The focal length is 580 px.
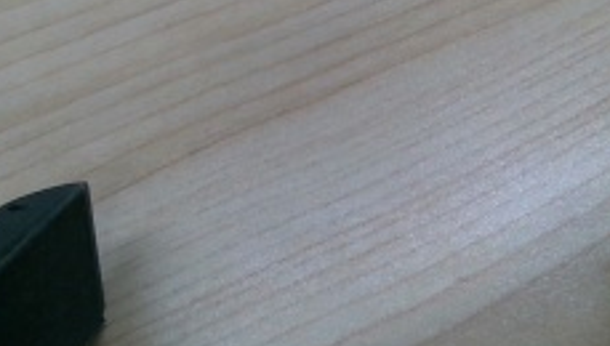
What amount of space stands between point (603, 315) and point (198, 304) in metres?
0.07

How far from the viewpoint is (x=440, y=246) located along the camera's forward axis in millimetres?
101

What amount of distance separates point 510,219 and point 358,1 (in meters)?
0.06

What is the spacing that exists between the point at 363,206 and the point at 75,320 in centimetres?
5.1

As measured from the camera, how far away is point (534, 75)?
115 millimetres

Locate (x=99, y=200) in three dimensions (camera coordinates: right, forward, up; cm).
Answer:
(-3.7, 10.6, -0.5)

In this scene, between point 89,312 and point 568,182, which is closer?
point 89,312

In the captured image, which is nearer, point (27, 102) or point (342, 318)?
point (342, 318)

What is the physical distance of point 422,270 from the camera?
0.10 m

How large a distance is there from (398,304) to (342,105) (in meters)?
0.04

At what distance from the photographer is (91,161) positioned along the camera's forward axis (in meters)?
0.11

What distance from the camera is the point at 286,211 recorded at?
0.10 metres

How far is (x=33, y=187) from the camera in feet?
0.35

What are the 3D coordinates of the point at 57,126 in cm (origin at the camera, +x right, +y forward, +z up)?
(-4.8, 11.3, 0.9)

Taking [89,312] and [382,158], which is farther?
[382,158]

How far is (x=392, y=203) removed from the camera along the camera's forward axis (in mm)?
104

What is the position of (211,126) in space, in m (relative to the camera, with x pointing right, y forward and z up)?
(-0.018, 0.112, 0.009)

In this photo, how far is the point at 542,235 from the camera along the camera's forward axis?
3.97 inches

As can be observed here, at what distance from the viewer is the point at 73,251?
0.254ft
